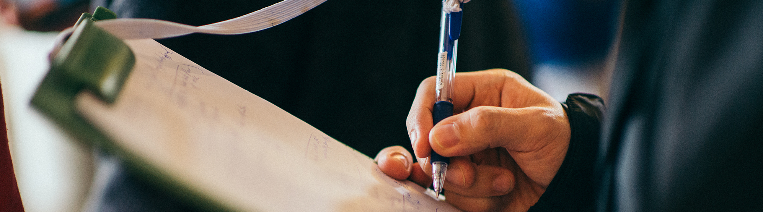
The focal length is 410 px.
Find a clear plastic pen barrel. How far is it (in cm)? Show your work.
Pixel: (445, 59)
Opposite edges: (445, 0), (445, 100)
Size in the image = 100 − 0 = 100 px
Physical size ≈ 6.1 cm
Distance from the camera = focal length × physical size ÷ size in the image = 410 × 6.1 ÷ 100 = 25.0 cm
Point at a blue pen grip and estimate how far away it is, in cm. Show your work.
Pixel: (438, 117)
Opposite edges: (439, 160), (442, 101)
Size in the image = √((442 − 439)² + (160 − 101)²) = 59 px
Physical size ≈ 3.6 cm
Distance from the camera = focal length × physical size ÷ size in the image = 410 × 3.6 ÷ 59 = 25.0 cm
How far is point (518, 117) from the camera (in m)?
0.232
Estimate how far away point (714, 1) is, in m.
0.146
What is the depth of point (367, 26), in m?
0.356
